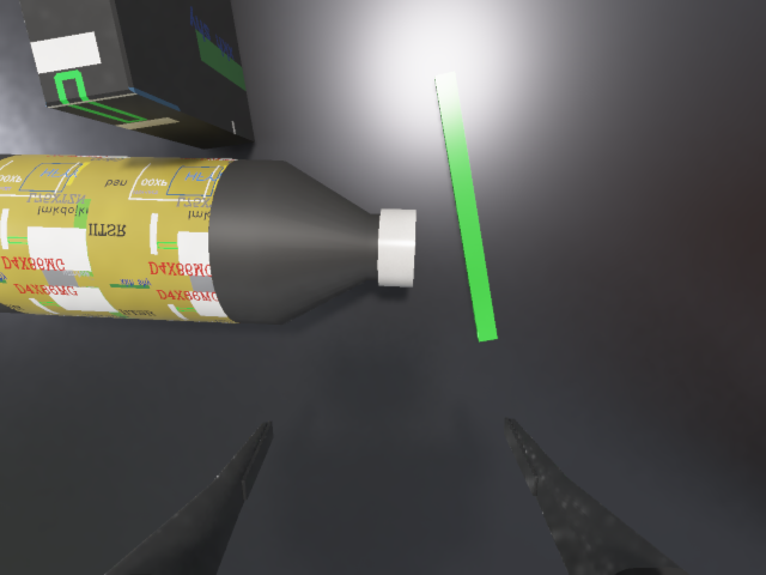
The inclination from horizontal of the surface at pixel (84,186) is 39 deg.
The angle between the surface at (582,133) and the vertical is 90 deg.
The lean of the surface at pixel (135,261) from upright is 81 deg.
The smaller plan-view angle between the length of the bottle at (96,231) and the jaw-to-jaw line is 3 deg.
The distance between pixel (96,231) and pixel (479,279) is 0.15 metres.
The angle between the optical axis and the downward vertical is 12 deg.
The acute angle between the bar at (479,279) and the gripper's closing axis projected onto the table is 80 deg.
